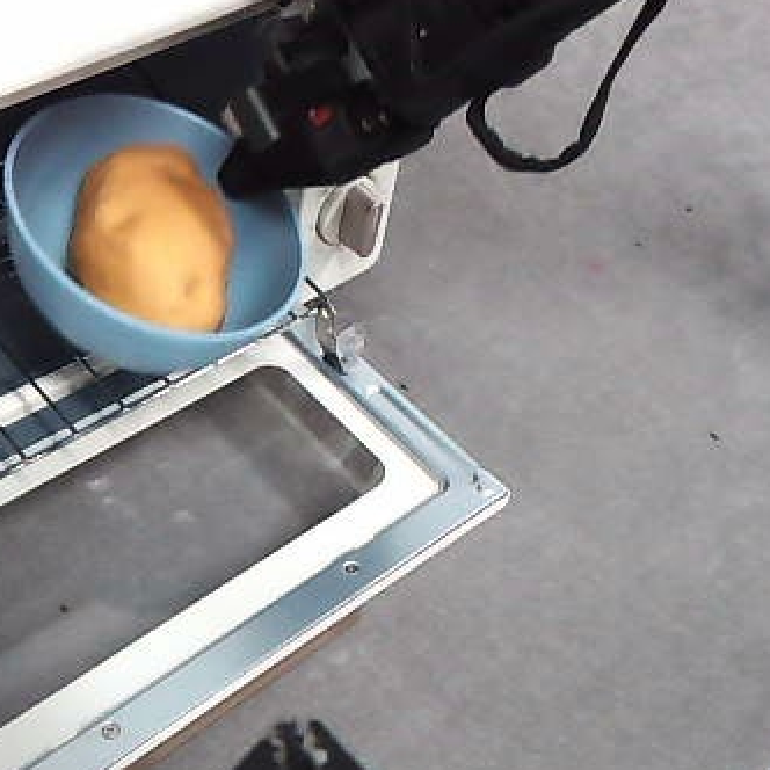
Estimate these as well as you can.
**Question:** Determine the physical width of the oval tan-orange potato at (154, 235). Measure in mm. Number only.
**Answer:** 64

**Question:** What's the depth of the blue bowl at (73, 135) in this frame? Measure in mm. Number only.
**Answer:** 423

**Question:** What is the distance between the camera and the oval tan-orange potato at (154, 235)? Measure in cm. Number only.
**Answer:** 40.9

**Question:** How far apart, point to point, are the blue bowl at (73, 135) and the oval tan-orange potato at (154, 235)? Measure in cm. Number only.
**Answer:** 5.7

